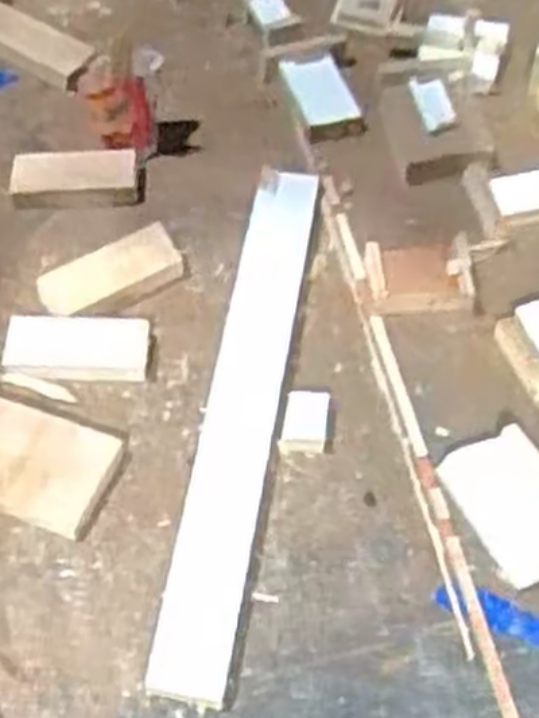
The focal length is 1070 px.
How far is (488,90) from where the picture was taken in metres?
0.87

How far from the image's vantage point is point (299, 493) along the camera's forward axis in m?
0.68

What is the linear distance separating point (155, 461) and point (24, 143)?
30.9cm

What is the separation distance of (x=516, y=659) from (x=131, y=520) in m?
0.25

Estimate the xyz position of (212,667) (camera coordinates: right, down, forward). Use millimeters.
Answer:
(-36, 194, 654)

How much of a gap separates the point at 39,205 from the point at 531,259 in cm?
37.1

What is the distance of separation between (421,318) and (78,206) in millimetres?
271

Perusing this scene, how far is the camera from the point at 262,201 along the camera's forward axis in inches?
31.61

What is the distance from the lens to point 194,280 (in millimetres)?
773

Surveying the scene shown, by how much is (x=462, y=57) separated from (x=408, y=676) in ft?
1.65

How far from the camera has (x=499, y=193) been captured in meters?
0.80

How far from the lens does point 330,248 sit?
2.578 ft

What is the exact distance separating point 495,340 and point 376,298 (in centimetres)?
9.0

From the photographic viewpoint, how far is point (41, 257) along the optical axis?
780mm

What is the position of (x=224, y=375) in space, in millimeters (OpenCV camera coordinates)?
(-31, 12, 727)

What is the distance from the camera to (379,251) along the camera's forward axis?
77.4 cm

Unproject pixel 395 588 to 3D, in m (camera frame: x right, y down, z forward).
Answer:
(0.076, 0.139, 0.636)

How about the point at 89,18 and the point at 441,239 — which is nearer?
the point at 441,239

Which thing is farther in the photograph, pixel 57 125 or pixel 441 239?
pixel 57 125

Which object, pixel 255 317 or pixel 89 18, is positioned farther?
pixel 89 18

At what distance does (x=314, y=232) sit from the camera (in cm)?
79.3
